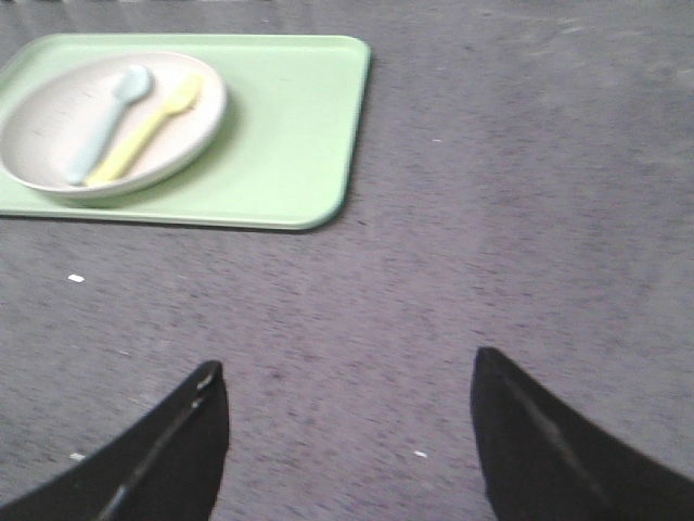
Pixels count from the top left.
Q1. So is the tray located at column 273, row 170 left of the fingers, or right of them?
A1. left

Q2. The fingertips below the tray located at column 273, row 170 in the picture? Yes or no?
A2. yes

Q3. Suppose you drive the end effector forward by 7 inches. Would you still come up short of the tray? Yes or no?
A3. yes

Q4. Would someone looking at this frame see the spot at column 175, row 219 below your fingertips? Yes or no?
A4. no

